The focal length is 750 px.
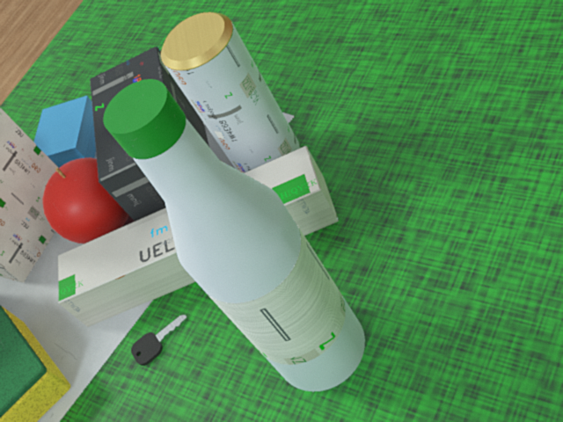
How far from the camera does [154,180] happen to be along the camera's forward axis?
329mm

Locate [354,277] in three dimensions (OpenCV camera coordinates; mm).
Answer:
(49, 44, 502)

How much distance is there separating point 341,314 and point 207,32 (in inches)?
8.03

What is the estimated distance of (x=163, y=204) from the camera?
564 mm

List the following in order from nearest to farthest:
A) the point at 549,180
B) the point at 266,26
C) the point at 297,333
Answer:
the point at 297,333 → the point at 549,180 → the point at 266,26

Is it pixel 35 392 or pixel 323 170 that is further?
pixel 323 170

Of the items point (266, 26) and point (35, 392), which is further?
point (266, 26)

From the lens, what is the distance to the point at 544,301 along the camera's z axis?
1.449 feet

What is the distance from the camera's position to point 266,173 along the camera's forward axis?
53.3 centimetres

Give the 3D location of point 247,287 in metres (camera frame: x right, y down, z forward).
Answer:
(-0.017, 0.037, 0.368)

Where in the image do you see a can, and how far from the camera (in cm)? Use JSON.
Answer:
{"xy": [228, 90], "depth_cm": 50.2}

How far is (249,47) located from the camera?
69.2 cm

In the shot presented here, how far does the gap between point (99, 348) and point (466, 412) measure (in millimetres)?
270

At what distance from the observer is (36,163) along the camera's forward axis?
0.616 meters

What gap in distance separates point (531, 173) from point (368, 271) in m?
0.126

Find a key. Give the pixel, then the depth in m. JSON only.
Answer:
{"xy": [153, 343], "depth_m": 0.530}

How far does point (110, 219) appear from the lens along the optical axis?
1.901ft

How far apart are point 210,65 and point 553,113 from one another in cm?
23.8

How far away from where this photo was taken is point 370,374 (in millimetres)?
457
